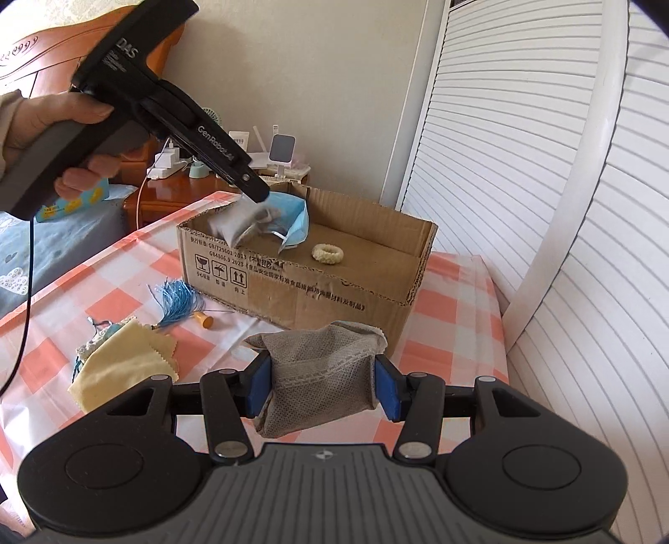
(1) How far is the spot at pixel (431,354) from where the picture was taken?
(A) 51.8 centimeters (B) 19.2 centimeters (C) 85.3 centimeters (D) 31.5 centimeters
Solution: D
(2) Need the farther of the spot at pixel (335,368) and the spot at pixel (444,168) from the camera.
(A) the spot at pixel (444,168) (B) the spot at pixel (335,368)
Solution: A
(3) Estimate the distance between the camera and the spot at pixel (504,60).
(A) 43.1 centimeters (B) 90.6 centimeters
Solution: A
(4) Give me the range from the camera to the spot at pixel (525,392).
(A) 33.7 centimeters (B) 22.3 centimeters
Solution: A
(5) How far into the scene is the spot at pixel (212,98), counting from the camera?
(A) 46.3 centimeters (B) 87.1 centimeters (C) 164.0 centimeters
Solution: B
(6) What's the depth of the spot at pixel (478,264) in this frame?
(A) 52.1 centimeters (B) 17.5 centimeters (C) 30.2 centimeters (D) 90.0 centimeters
Solution: A
